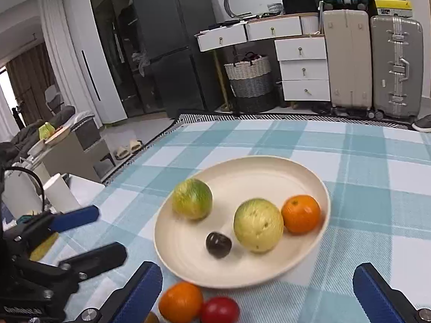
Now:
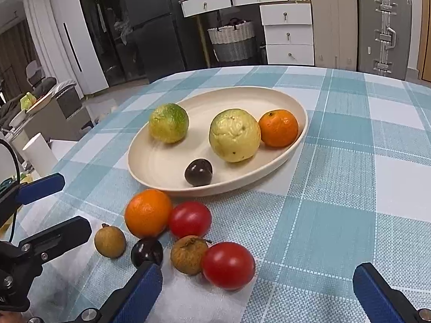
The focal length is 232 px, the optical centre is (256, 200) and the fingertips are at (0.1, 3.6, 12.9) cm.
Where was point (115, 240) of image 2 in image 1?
out of view
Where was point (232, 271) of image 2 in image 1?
out of view
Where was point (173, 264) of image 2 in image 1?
out of view
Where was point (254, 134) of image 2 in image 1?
[277, 227]
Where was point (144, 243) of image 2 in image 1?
out of view
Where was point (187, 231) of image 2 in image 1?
out of view
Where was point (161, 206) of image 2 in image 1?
[193, 300]
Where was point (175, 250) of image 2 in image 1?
out of view
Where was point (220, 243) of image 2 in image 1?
out of view
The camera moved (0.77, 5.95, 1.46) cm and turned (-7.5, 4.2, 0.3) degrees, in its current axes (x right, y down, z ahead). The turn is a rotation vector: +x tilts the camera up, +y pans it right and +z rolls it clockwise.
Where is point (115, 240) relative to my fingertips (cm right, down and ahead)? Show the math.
Match in image 1: out of view, so can't triangulate
Depth: about 16.9 cm
Right of the camera: about -12.1 cm
Down from the camera: about 3.4 cm
Offset = (right, down, depth) - fingertips = (-12.1, 3.4, 16.9) - (0.1, 3.6, 12.9) = (-12.2, -0.2, 4.0) cm
Between the fingers? no
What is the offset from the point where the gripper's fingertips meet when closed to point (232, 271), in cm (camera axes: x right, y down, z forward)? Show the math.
Match in image 1: out of view, so can't triangulate
Depth: about 13.7 cm
Right of the camera = (x - centre x) * depth / focal length = (232 - 256) * 13.7 / 232 = -1.4 cm
Down from the camera = (y - centre y) * depth / focal length = (271 - 200) * 13.7 / 232 = 4.2 cm
Offset = (right, down, depth) - fingertips = (-1.4, 4.2, 13.7) - (0.1, 3.6, 12.9) = (-1.5, 0.6, 0.8) cm
Between the fingers? maybe
